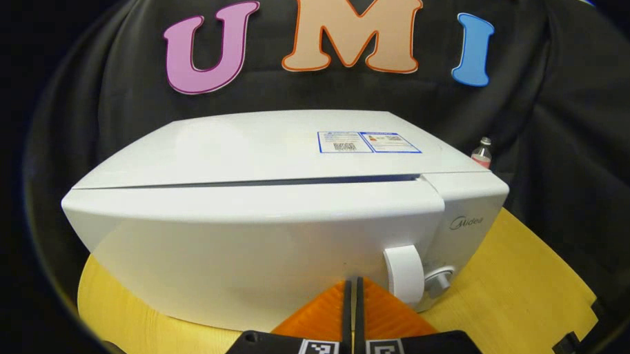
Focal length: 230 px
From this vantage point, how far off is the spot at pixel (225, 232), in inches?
4.2
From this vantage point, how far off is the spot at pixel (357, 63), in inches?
18.1
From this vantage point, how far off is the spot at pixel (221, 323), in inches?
7.2
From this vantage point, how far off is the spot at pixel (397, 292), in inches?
4.3
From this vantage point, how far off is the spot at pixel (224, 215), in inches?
4.1
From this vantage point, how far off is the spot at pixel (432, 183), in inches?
4.8
